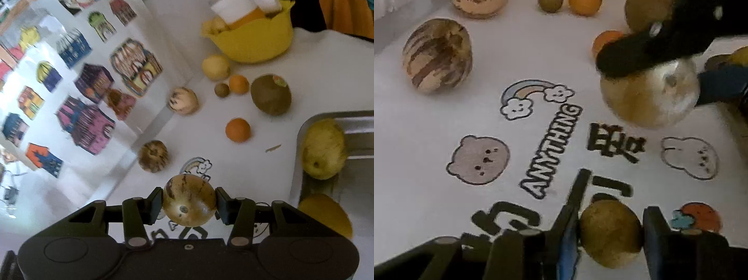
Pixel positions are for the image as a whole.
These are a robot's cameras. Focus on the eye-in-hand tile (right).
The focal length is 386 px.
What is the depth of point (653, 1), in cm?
33.6
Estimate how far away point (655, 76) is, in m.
0.174
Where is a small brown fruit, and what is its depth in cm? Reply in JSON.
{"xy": [610, 232], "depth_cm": 12.4}
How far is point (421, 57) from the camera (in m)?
0.215
